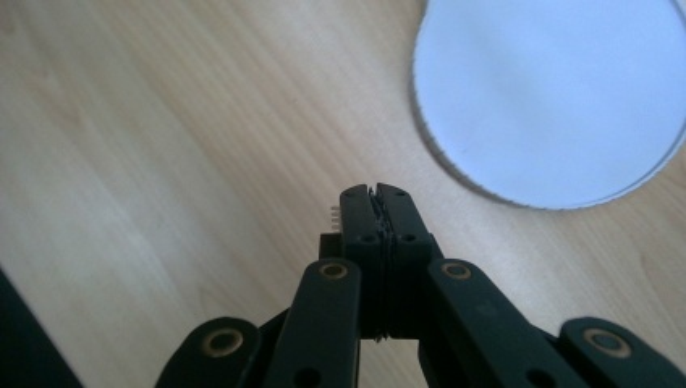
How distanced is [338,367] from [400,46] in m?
0.219

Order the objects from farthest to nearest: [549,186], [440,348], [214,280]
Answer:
1. [214,280]
2. [549,186]
3. [440,348]

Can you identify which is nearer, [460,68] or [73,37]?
[460,68]

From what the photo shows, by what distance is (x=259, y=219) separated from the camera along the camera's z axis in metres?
0.227

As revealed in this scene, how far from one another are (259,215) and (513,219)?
0.161m

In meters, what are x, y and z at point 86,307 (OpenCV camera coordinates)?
(-0.168, 0.075, 0.229)

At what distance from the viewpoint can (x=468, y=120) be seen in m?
0.210

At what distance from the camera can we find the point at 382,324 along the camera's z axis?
0.083m

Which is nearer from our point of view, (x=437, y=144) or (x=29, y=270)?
(x=437, y=144)

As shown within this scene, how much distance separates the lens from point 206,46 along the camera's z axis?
0.764 feet

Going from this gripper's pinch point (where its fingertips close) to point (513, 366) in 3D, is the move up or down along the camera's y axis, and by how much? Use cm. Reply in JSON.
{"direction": "down", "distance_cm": 1.7}

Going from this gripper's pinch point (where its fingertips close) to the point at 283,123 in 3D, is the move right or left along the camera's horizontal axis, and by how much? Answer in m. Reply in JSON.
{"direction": "left", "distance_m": 0.047}

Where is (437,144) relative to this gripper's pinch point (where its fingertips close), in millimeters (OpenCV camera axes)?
(48, -36, 98)

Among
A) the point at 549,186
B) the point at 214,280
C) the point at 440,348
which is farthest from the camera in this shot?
the point at 214,280

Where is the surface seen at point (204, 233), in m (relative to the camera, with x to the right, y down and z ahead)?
(-0.089, 0.026, 0.228)

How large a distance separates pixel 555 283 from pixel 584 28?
0.522 ft

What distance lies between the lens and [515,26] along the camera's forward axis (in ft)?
0.706

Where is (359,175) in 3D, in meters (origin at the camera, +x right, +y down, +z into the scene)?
(0.011, -0.012, 0.225)

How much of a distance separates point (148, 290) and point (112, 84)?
139 millimetres

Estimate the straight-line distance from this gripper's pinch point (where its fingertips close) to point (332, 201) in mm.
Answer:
114

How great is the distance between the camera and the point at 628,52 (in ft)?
0.696

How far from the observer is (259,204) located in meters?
0.227

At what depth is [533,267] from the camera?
0.218 meters

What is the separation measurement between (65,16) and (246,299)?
0.228 metres

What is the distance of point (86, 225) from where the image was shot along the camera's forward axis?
23.2 cm

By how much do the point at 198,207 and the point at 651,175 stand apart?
10.89 inches

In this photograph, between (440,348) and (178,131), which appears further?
(178,131)
